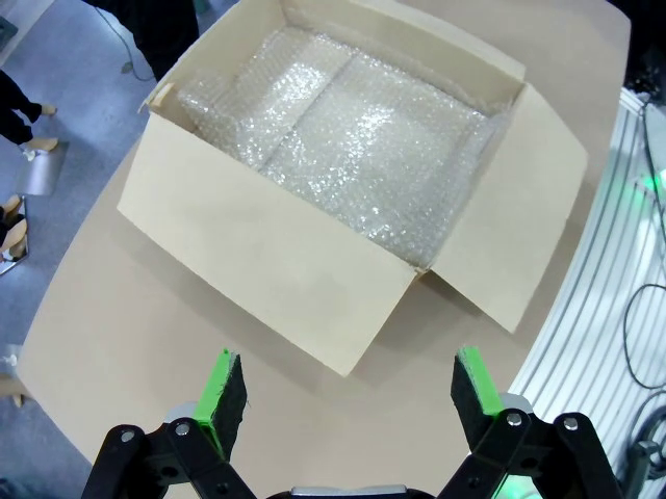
direct distance the spot at pixel column 452, row 413–the box at pixel column 249, row 261 (millimeters) = 283
direct distance the spot at pixel column 246, row 73–the spot at pixel column 135, row 364 (millimeters) = 424
direct distance the spot at pixel column 373, row 20–the spot at pixel column 508, row 266 (millimeters) = 338
direct distance the spot at pixel column 401, row 388–the spot at pixel column 351, row 285 (millimeters) = 152
viewer distance to the box at pixel column 249, row 261 (millimeters) = 366
the spot at pixel column 135, row 364 z-depth (millimeters) = 426
viewer distance to the spot at pixel column 401, row 388 (millimeters) = 405
